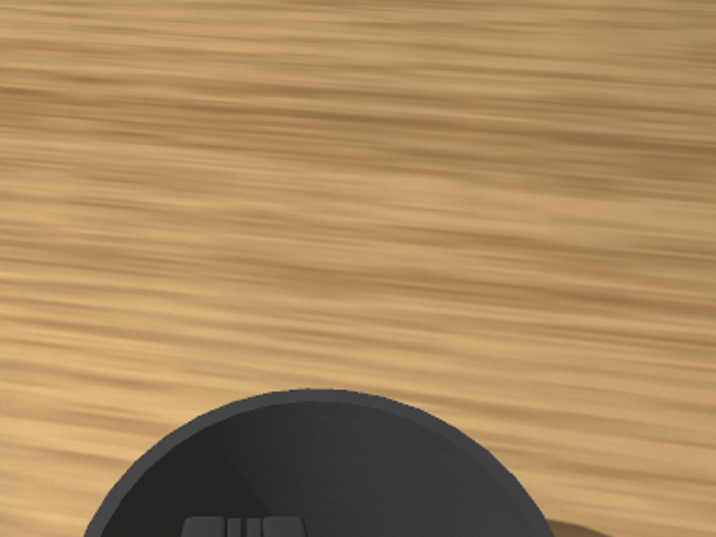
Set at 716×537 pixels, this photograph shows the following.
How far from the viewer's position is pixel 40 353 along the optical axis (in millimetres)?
300

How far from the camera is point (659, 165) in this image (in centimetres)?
36.4

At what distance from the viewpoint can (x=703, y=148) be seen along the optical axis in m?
0.37

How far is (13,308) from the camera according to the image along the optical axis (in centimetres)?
31.2

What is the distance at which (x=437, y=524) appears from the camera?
0.20 m

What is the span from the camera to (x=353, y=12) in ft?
1.41

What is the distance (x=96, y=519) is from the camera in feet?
0.57

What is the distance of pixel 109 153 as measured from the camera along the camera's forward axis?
0.36 metres
